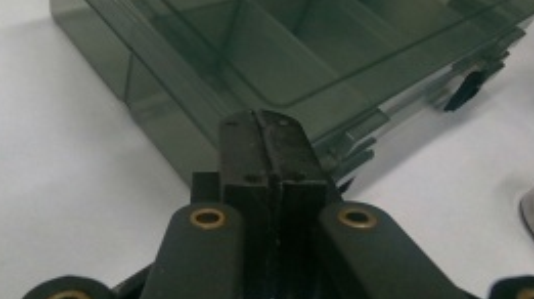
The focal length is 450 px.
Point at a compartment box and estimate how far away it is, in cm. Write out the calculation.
Position in the image: (291, 7)
Opposite edges: (72, 39), (516, 39)
Size in the image = 516 - 72 = 444 px
True size ≈ 20.0 cm
Distance from the camera = focal length * true size / size in the image = 450 * 20.0 / 444 = 20.3 cm
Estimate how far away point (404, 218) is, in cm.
17.4
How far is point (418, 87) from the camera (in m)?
0.159
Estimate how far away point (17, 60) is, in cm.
17.5
